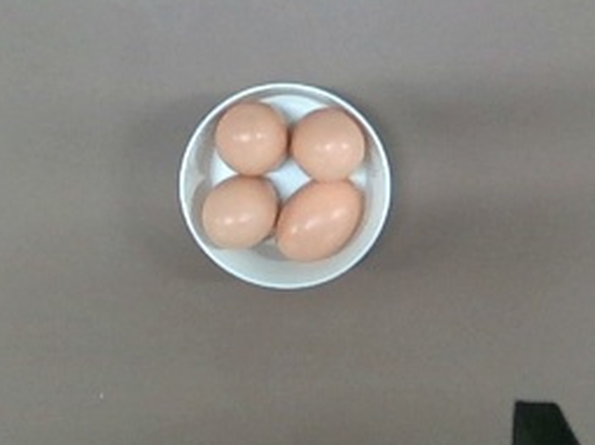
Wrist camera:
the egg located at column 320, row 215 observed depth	51 cm.
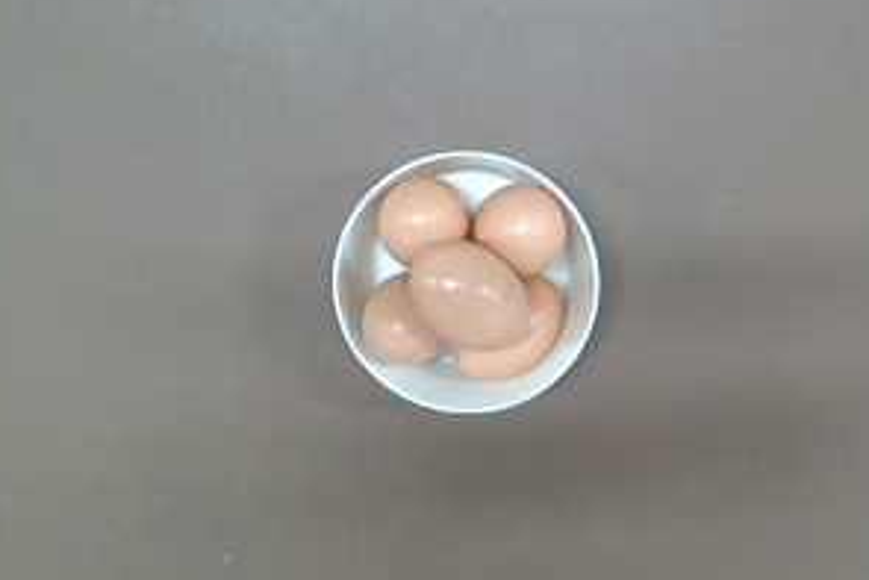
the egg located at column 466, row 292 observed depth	48 cm.
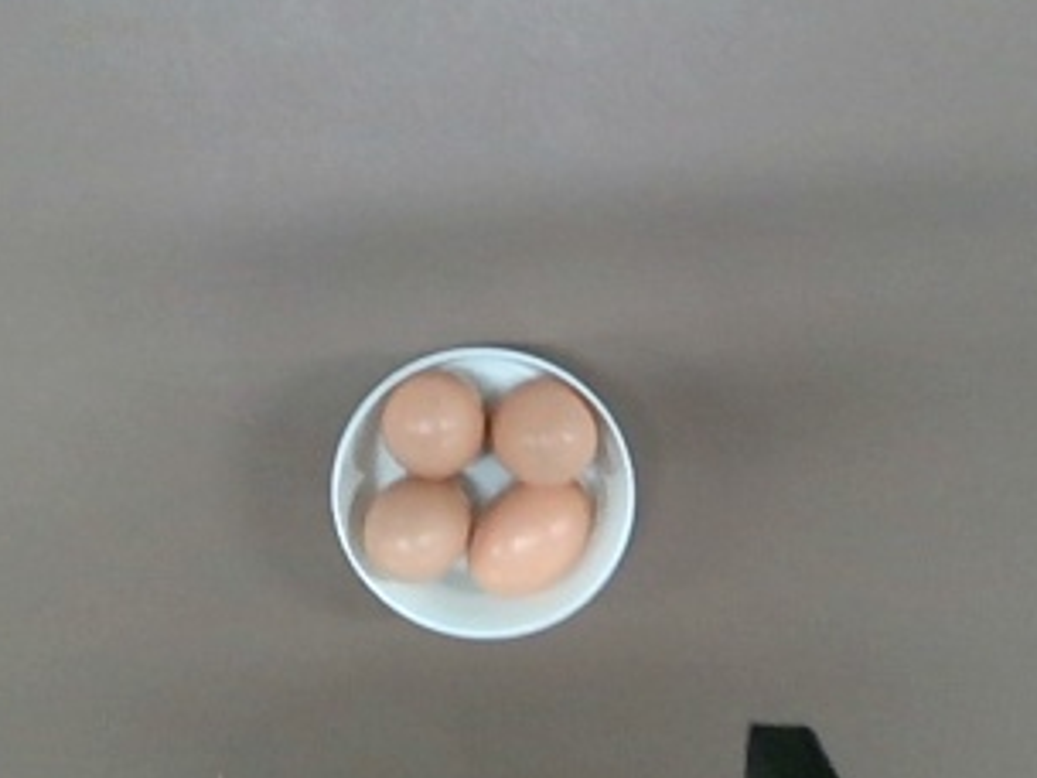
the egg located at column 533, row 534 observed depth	51 cm.
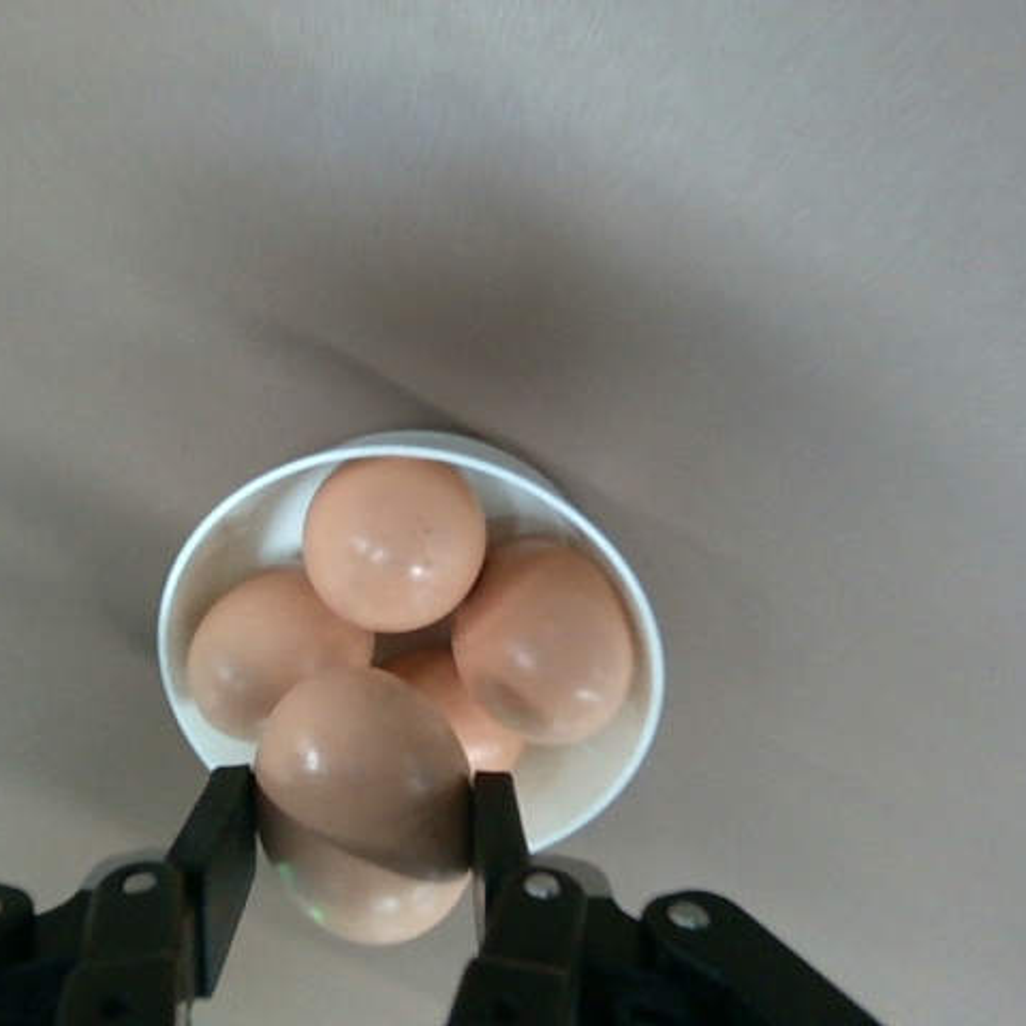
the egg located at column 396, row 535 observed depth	17 cm.
